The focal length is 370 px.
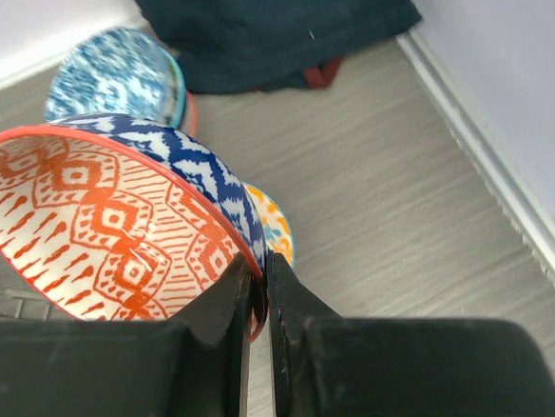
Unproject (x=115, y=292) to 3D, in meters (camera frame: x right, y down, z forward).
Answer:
(-0.075, 0.039, 0.168)

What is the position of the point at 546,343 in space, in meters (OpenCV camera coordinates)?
(0.229, 0.114, 0.320)

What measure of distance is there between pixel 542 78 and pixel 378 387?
14.67 inches

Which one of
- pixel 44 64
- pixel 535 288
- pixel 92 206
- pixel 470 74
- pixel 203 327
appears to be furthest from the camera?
pixel 44 64

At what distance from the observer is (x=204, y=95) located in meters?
0.402

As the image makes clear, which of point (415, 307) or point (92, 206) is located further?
point (415, 307)

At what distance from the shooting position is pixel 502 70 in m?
0.347

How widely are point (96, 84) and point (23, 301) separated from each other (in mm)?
219

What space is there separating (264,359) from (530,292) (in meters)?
0.242

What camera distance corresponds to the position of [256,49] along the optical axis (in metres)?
0.374

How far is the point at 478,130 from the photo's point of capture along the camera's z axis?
0.373 m

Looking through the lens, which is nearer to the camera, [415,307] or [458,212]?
[415,307]

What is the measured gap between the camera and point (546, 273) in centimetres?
33.5

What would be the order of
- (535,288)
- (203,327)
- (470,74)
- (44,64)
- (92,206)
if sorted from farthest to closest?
(44,64), (470,74), (535,288), (92,206), (203,327)

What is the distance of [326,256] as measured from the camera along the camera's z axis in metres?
0.349

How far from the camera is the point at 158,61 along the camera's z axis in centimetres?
29.3

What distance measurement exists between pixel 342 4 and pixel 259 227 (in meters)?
0.319

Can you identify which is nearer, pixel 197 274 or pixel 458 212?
pixel 197 274

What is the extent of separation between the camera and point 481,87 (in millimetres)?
373

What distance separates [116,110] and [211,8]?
0.460 feet

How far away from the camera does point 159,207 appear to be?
167 millimetres

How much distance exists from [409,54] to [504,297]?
259 mm

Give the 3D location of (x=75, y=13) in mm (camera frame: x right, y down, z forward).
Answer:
(-229, -221, 416)
